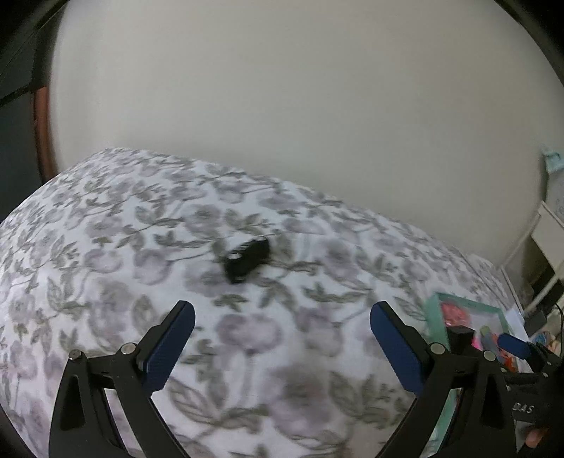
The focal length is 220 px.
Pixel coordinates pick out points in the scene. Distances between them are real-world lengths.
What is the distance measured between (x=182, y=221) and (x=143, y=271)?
105 millimetres

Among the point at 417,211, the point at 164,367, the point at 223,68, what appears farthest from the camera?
the point at 417,211

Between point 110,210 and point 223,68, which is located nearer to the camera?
point 110,210

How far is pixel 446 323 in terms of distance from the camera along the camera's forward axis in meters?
0.209

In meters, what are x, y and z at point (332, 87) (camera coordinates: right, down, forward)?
(0.102, -0.305, 0.340)

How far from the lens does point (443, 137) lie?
324mm

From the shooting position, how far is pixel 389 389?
16.9cm

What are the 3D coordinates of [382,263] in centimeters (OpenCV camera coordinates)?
(16.0, 3.4, 31.4)

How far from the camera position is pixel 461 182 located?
14.17 inches

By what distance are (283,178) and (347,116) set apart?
0.655 feet

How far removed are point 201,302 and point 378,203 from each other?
411mm

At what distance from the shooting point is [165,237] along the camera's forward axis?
0.267 metres

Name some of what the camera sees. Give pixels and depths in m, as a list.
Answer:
- tray (432, 310): 0.241 m
- floral bedspread (106, 247): 0.226 m

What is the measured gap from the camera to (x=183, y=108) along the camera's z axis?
42.1 centimetres

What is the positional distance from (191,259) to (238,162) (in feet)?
1.005

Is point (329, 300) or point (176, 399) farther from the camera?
point (329, 300)

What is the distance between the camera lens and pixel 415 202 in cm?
42.1

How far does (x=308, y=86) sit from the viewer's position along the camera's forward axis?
0.350 metres
